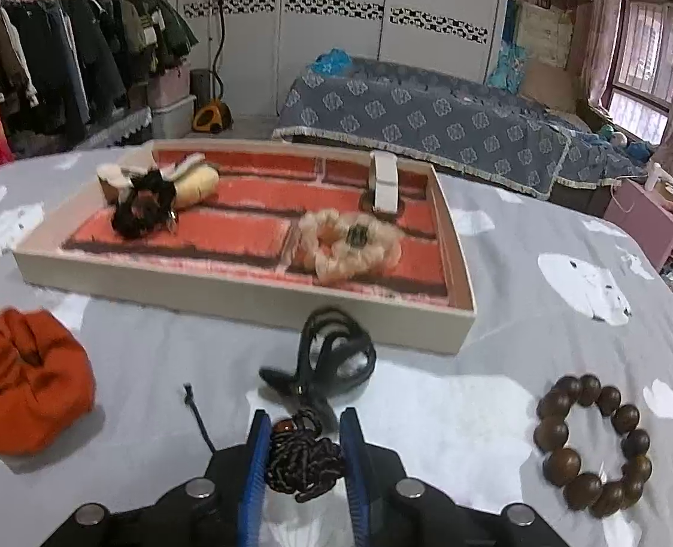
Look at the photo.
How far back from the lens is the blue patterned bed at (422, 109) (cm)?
approximately 141.9 centimeters
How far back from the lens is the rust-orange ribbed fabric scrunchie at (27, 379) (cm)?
approximately 12.7 centimeters
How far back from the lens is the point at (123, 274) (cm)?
approximately 20.0 centimeters
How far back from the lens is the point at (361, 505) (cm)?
approximately 7.0 centimeters
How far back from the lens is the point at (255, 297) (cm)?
approximately 19.8 centimeters
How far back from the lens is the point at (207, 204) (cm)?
approximately 32.4 centimeters
